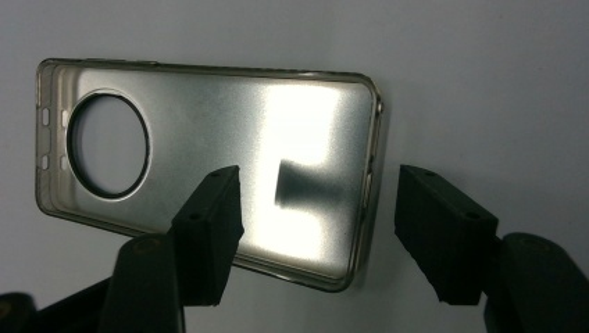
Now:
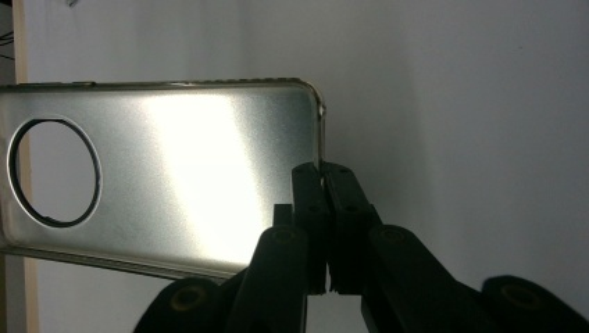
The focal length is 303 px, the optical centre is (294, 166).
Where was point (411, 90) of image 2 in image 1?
out of view
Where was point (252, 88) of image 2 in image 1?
moved
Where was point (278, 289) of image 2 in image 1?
on the gripper
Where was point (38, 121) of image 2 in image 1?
moved
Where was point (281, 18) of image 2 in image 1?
out of view
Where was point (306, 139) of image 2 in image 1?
moved
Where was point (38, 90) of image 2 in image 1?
moved
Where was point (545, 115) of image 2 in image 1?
out of view
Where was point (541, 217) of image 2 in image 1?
out of view
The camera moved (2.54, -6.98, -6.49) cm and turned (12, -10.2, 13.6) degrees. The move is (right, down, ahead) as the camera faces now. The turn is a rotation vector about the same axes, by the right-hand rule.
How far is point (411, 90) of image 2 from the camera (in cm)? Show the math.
Same point in image 1: out of view, so can't triangulate
Depth by eye ≈ 15.4 cm
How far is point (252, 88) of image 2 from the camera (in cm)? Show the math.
Same point in image 1: it moved, so can't triangulate
Depth by eye ≈ 9.8 cm
